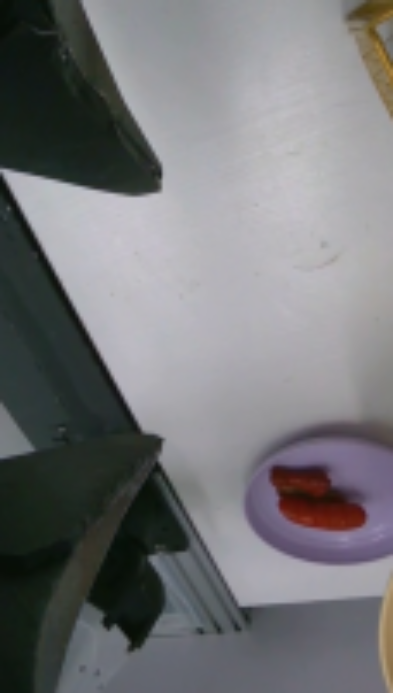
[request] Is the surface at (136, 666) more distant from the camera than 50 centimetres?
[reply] yep
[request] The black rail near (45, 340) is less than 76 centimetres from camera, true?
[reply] yep
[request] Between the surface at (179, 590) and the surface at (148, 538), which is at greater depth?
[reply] Of the surface at (179, 590) and the surface at (148, 538), the one sitting further away is the surface at (179, 590).
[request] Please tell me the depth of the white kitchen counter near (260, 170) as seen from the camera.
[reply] The white kitchen counter near (260, 170) lies at roughly 36.4 centimetres from the camera.
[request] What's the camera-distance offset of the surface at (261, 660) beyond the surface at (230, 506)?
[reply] Seen from the camera, the surface at (261, 660) lies further off than the surface at (230, 506) by about 11.1 centimetres.
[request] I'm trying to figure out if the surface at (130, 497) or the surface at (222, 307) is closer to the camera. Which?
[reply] Depth-wise, of the surface at (130, 497) and the surface at (222, 307), the nearer is the surface at (130, 497).
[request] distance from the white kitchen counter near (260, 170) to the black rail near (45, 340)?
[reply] A straight line from the white kitchen counter near (260, 170) to the black rail near (45, 340) would be 26.6 centimetres long.
